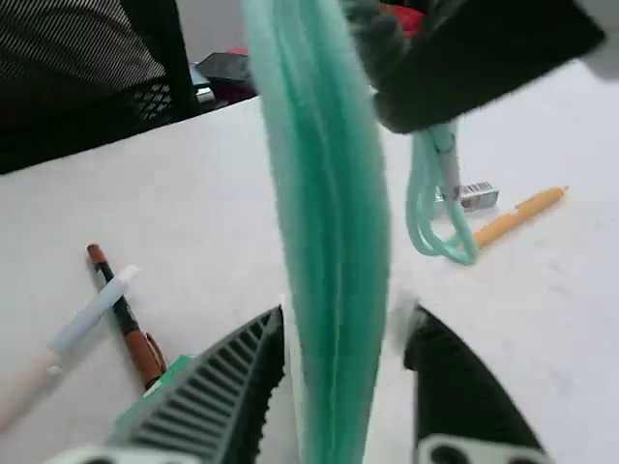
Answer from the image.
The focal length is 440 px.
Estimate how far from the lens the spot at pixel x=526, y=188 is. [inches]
17.4 inches

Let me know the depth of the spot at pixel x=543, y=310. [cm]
32.6 centimeters

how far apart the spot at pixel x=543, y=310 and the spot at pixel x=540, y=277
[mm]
34 millimeters

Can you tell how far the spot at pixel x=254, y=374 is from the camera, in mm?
101 millimeters

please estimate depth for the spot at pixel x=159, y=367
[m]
0.247 meters

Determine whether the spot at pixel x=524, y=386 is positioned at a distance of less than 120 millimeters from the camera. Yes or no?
No

